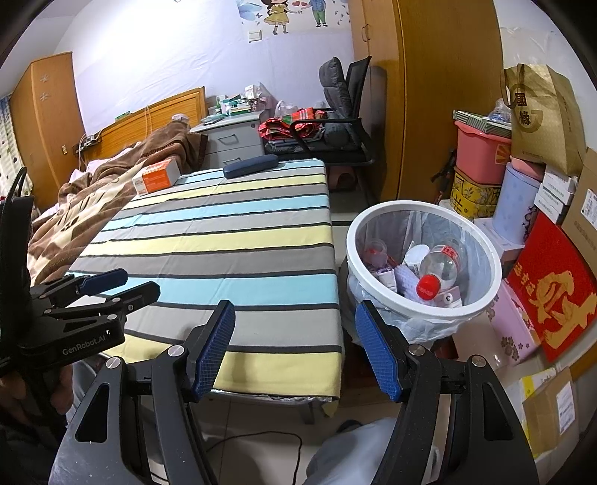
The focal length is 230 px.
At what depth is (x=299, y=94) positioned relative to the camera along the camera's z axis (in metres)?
1.320

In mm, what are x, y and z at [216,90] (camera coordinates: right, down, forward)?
(-536, -1114, 1289)

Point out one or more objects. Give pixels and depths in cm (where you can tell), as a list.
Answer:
- red box (552, 291)
- red cap (428, 288): 24.5 cm

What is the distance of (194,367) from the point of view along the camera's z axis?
69 mm

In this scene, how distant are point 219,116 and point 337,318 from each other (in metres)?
1.350

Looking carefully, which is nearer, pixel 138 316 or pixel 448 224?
pixel 138 316

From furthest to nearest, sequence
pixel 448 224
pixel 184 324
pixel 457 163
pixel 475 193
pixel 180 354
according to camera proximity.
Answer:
pixel 457 163 → pixel 475 193 → pixel 448 224 → pixel 184 324 → pixel 180 354

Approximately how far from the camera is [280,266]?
0.979 ft

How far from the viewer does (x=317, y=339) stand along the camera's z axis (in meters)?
0.214

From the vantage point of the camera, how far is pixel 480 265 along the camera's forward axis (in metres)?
0.273

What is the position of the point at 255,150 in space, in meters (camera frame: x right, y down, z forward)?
(-0.199, -0.520, 1.141)

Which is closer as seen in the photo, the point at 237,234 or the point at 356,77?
the point at 237,234

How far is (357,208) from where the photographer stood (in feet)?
4.246

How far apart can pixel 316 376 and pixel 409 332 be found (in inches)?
4.43

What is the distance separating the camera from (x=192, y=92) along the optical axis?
1210 mm

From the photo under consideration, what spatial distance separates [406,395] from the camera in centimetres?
6.0

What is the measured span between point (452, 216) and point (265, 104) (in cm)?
130.2

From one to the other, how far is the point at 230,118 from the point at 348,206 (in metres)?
0.872
